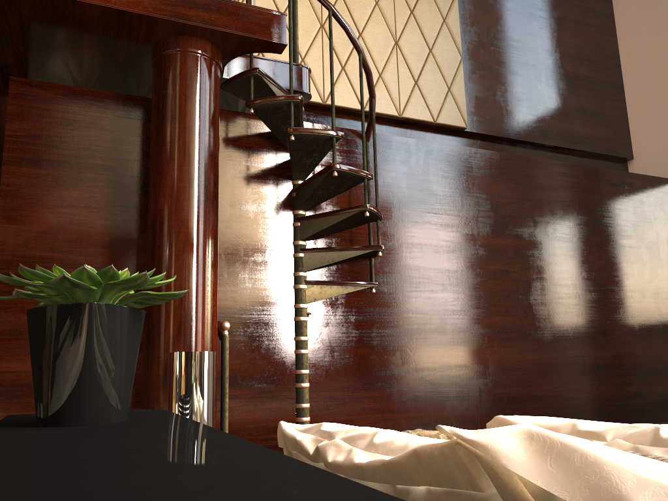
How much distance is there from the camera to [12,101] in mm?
2629

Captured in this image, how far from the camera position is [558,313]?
3735 mm

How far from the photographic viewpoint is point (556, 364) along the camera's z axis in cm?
365

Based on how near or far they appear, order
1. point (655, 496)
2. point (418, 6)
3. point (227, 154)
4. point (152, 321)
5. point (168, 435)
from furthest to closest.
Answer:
point (418, 6) → point (227, 154) → point (152, 321) → point (168, 435) → point (655, 496)

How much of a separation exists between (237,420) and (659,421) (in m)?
2.93

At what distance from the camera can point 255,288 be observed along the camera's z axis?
293 centimetres

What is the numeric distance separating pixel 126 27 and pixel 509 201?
2.46 meters

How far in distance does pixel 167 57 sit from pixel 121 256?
0.94 m

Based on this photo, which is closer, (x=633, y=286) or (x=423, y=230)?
(x=423, y=230)

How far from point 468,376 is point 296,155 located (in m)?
1.61

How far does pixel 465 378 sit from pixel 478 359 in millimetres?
148

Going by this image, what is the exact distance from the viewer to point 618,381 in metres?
3.84

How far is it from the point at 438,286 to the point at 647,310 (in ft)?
5.76

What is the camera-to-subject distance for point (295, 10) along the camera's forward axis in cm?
334

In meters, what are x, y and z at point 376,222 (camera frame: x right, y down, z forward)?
(0.23, -0.15, 3.06)

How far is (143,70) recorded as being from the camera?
2.91 metres

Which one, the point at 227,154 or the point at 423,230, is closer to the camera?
the point at 227,154

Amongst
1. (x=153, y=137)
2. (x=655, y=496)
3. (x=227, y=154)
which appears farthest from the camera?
(x=227, y=154)

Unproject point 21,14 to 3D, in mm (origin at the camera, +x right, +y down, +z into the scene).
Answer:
(-1307, -990, 2423)

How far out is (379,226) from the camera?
3.05 m

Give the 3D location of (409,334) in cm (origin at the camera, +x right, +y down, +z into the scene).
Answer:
(42, 47, 325)

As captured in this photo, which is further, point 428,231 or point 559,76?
point 559,76

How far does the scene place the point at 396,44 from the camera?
4.34 m
